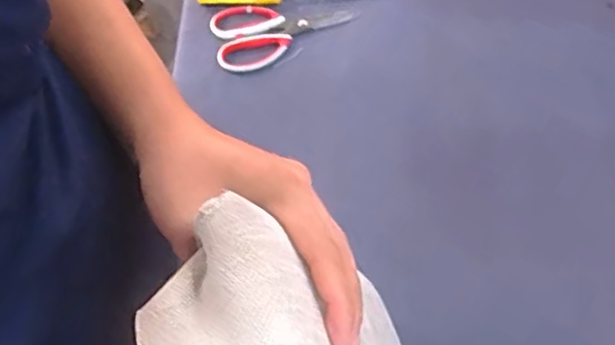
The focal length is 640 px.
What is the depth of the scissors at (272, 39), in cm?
83.2
